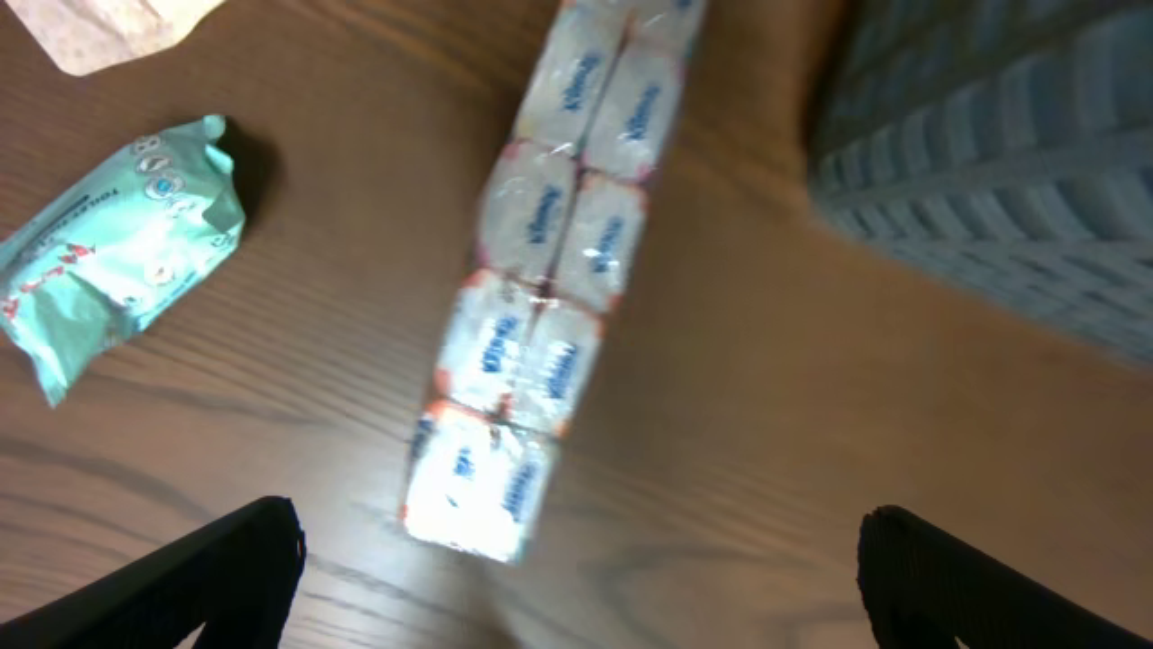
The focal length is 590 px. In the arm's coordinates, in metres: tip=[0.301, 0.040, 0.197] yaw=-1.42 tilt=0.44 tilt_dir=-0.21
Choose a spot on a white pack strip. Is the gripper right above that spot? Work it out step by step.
White pack strip: at (526, 201)
Spot straight below the gripper: (518, 393)
Error right in the image ≈ 0.003 m
Error up in the image ≈ 0.076 m
Image right, in the arm's axes = (cos(yaw), sin(yaw)) = (cos(-1.42), sin(-1.42)) = (0.150, -0.989)
Image up, in the arm's axes = (-sin(yaw), cos(yaw)) = (0.989, 0.150)
Move = error right × image right + error up × image up = 0.003 × (0.150, -0.989) + 0.076 × (0.989, 0.150) = (0.076, 0.008) m
New position = tip + move = (0.301, 0.040) + (0.076, 0.008) = (0.377, 0.048) m
Distance to move = √(0.076² + 0.008²) = 0.076 m
Lined up (within 0.02 m)? 0.076 ≥ 0.02, so no
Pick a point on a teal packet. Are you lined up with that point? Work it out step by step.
Teal packet: at (134, 235)
Spot straight below the gripper: (518, 393)
Error right in the image ≈ -0.152 m
Error up in the image ≈ 0.062 m
Image right, in the arm's axes = (cos(yaw), sin(yaw)) = (cos(-1.42), sin(-1.42)) = (0.150, -0.989)
Image up, in the arm's axes = (-sin(yaw), cos(yaw)) = (0.989, 0.150)
Move = error right × image right + error up × image up = -0.152 × (0.150, -0.989) + 0.062 × (0.989, 0.150) = (0.039, 0.160) m
New position = tip + move = (0.301, 0.040) + (0.039, 0.160) = (0.340, 0.200) m
Distance to move = √(0.039² + 0.160²) = 0.165 m
Lined up (within 0.02 m)? 0.165 ≥ 0.02, so no
